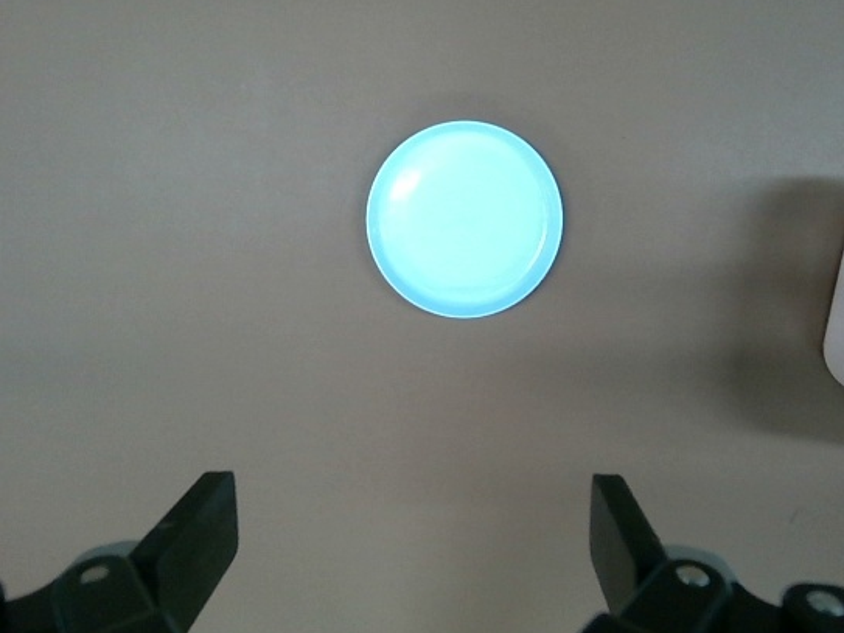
To point right at the blue plate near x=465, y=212, I need to shift 0.023 m to the right and 0.091 m up.
The fingertips would draw even with the blue plate after a forward move of 0.427 m.
